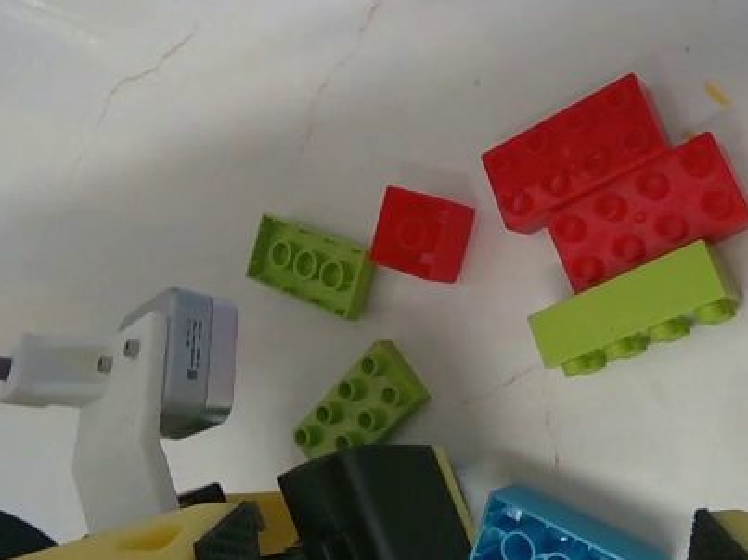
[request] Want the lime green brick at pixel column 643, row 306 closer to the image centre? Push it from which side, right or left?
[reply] right
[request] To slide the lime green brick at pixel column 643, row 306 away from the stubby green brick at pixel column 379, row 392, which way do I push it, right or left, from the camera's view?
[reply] right
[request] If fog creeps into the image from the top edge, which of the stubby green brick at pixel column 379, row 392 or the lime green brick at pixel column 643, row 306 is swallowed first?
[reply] the lime green brick
